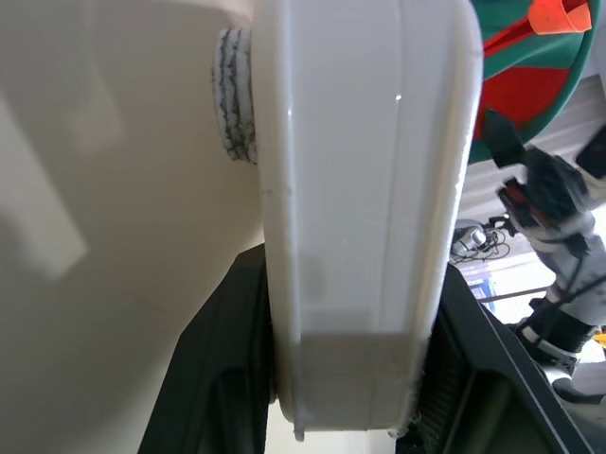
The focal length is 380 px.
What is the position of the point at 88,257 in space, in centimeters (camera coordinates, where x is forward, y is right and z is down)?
(7.6, -4.4, 0.6)

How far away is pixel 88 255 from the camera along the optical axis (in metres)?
0.076

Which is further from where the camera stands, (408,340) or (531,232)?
(531,232)

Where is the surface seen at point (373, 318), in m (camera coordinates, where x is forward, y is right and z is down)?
(0.062, 0.012, 0.015)

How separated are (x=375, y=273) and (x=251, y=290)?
0.024 meters

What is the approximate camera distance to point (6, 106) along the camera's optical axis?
0.067m

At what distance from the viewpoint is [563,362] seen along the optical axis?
0.377 m

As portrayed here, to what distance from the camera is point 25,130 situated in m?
0.069

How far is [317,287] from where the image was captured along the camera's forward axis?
60 millimetres

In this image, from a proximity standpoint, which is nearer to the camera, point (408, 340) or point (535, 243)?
point (408, 340)

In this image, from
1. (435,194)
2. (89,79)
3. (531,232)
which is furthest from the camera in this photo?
(531,232)

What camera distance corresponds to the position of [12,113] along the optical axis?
0.067 meters

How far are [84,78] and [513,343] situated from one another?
0.327 ft

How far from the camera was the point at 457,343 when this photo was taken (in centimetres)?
6.0

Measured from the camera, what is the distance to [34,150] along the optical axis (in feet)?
0.230

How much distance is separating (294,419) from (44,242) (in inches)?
2.32

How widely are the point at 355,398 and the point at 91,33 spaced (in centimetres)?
9.7

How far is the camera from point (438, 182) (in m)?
0.057

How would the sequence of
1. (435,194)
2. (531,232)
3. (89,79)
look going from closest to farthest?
1. (435,194)
2. (89,79)
3. (531,232)

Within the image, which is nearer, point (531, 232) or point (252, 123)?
point (252, 123)

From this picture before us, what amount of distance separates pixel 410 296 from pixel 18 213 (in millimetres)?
70

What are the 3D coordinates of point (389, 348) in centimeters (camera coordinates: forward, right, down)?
(6.5, 1.5, 2.1)
